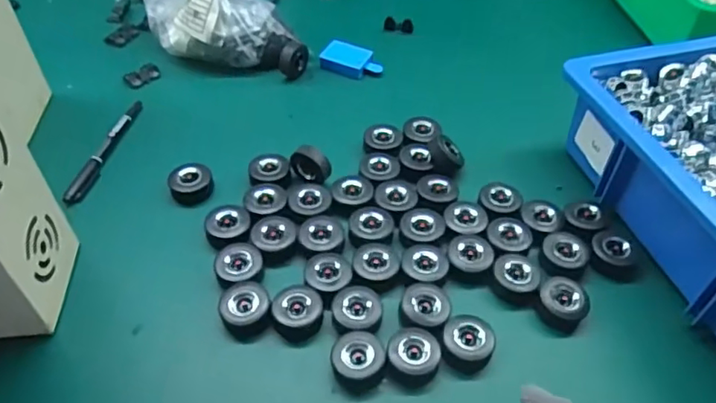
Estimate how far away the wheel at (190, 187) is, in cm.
50.8
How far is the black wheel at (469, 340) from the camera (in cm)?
41.4
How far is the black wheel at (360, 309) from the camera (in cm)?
42.9
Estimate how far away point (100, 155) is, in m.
0.540
